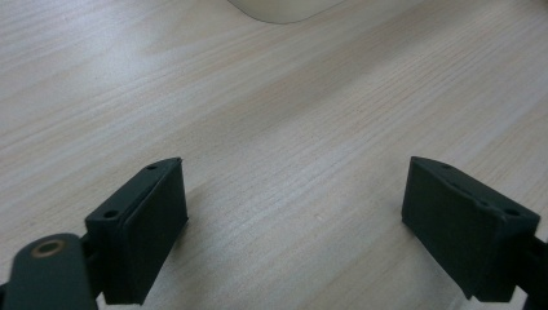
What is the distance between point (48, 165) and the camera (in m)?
0.112

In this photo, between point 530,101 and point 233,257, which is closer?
point 233,257

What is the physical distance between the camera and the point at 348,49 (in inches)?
5.78

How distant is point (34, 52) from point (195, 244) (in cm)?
13.5

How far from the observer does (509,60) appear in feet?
0.476

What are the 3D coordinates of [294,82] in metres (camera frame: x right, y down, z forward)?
(0.010, -0.035, 0.136)

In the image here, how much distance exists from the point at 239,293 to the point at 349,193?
0.176 ft

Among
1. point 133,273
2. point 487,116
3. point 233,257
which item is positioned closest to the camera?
point 133,273

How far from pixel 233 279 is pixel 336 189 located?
5.0 cm

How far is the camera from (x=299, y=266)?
9.6cm

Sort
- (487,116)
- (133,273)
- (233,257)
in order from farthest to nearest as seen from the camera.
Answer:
(487,116)
(233,257)
(133,273)

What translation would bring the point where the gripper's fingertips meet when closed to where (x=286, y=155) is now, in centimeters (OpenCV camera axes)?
(-0.5, -0.7, 0.3)

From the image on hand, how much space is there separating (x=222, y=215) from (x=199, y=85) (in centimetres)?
6.5

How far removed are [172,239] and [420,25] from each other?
16.8 centimetres

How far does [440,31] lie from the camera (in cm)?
15.5

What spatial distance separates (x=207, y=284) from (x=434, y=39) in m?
0.164

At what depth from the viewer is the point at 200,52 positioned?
0.145m

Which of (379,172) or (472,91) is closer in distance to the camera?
(379,172)

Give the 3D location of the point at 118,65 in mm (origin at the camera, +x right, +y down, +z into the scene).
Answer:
(-78, -45, 139)

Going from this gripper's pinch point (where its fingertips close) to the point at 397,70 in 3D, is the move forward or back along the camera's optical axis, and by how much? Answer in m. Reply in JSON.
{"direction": "forward", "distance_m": 0.027}

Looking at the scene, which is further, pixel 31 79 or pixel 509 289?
pixel 31 79

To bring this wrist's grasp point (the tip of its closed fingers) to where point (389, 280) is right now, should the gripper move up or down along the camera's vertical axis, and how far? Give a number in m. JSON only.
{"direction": "down", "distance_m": 0.035}

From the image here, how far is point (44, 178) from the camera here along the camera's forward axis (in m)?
0.110

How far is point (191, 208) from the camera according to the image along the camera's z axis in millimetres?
105

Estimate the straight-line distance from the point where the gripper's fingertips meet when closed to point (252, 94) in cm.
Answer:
4.4

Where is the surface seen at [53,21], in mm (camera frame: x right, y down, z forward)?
(-122, -74, 155)

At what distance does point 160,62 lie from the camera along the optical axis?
0.461 ft
